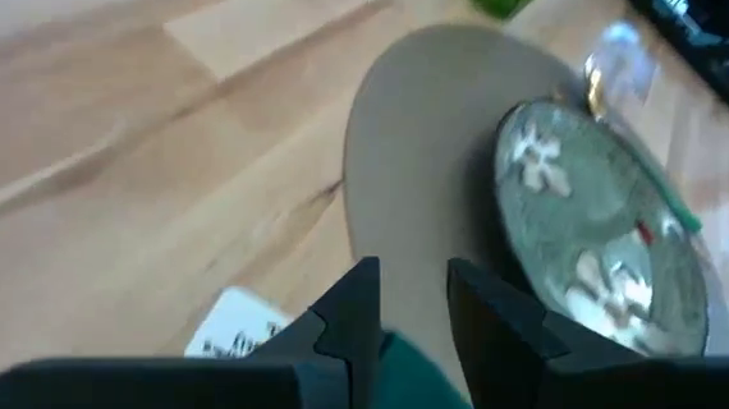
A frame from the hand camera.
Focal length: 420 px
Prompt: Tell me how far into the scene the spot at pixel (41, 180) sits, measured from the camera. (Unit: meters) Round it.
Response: 0.17m

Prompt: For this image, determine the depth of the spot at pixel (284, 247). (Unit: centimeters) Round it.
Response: 20cm

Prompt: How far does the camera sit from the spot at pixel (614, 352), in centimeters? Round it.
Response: 6cm

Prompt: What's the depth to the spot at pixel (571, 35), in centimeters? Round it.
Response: 44cm

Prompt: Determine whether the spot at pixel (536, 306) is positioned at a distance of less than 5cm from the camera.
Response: no

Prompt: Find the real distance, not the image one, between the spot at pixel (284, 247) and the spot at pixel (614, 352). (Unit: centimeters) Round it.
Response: 16cm

